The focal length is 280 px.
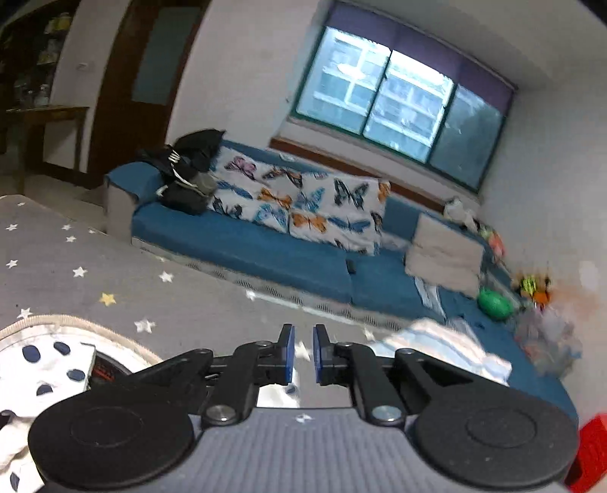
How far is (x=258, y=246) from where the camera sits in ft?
4.509

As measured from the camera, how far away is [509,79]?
5.968ft

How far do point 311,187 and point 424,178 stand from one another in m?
1.320

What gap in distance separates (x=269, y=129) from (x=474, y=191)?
2155 mm

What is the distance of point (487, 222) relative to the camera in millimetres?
2280

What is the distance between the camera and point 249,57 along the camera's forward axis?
1629 millimetres

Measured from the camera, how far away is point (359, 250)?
1.765m

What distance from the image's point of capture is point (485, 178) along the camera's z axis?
8.003 feet

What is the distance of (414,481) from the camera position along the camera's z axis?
0.039 meters

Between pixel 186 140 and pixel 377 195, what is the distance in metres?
1.332

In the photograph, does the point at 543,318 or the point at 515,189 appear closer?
the point at 543,318

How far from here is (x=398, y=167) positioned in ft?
7.848

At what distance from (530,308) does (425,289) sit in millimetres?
700

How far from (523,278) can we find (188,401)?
2172 mm

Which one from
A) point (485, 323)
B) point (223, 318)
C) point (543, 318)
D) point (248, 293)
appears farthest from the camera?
point (485, 323)

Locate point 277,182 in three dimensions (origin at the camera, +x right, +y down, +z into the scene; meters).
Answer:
(-0.157, -0.508, 1.723)

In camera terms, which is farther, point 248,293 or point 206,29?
point 206,29

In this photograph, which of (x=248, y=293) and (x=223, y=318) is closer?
(x=223, y=318)

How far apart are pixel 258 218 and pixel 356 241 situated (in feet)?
2.011

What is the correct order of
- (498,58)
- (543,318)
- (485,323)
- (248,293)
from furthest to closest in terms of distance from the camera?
1. (498,58)
2. (485,323)
3. (543,318)
4. (248,293)

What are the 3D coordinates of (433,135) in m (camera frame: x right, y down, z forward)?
(1.278, -1.256, 2.375)

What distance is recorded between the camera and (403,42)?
1.932 m

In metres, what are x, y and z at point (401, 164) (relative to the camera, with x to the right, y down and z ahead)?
(0.898, -0.916, 2.378)
